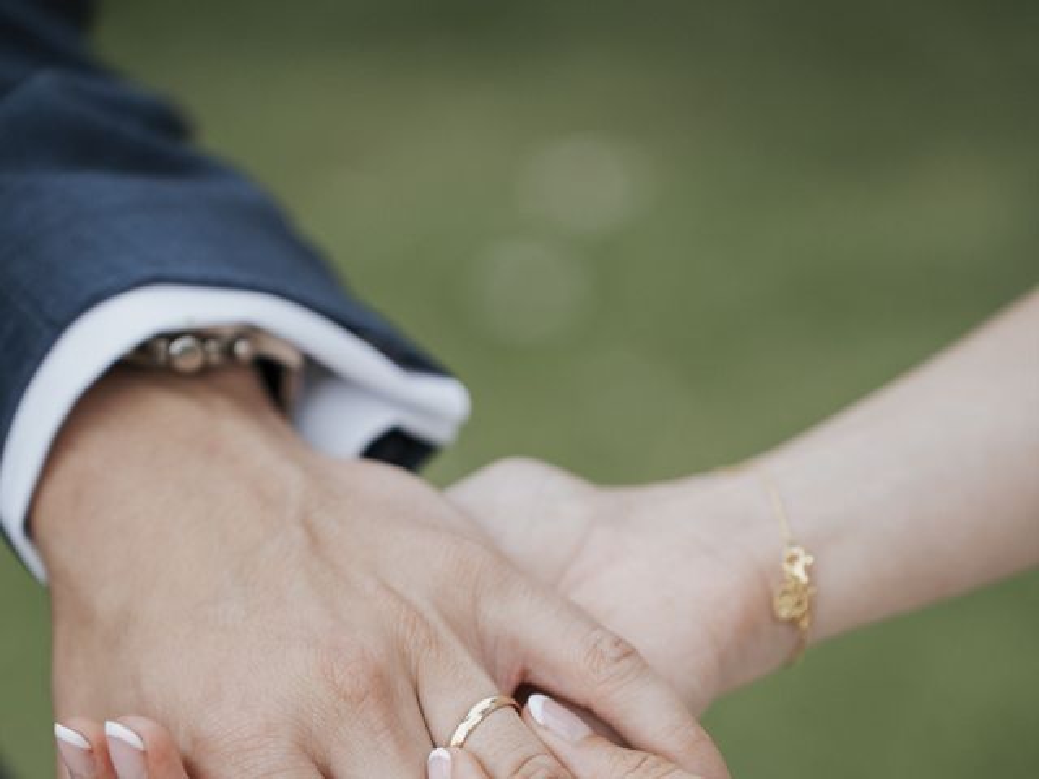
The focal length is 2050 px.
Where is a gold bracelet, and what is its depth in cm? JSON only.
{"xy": [793, 575], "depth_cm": 60.9}
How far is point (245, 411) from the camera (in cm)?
60.4
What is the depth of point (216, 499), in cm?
57.3
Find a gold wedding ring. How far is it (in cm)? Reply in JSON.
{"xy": [479, 718], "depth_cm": 53.5}
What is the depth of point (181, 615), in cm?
54.5
